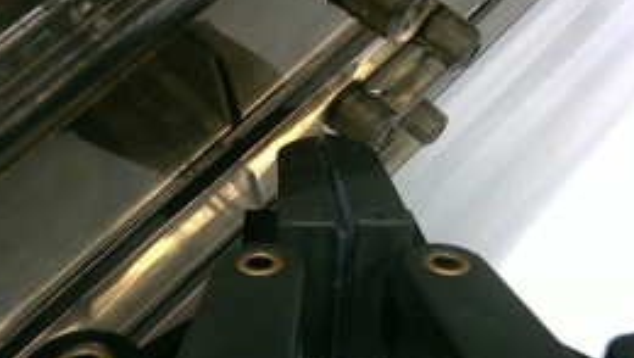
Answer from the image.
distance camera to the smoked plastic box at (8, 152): 2 inches.
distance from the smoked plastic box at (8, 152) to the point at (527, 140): 6 inches.
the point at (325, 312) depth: 3 inches.
